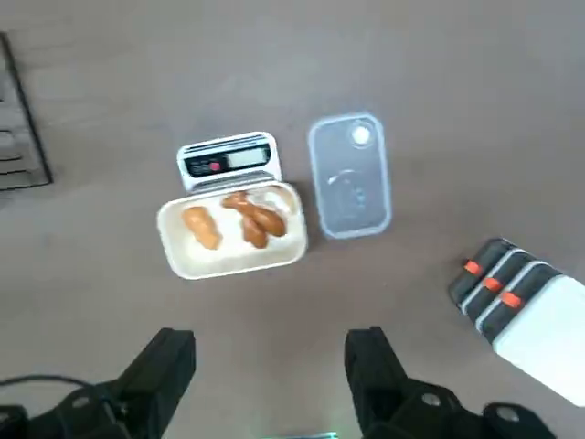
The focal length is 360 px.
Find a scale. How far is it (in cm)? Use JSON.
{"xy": [242, 159], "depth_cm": 53.9}
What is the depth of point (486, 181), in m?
0.551
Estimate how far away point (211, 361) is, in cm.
65.9
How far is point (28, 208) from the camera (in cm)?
59.1
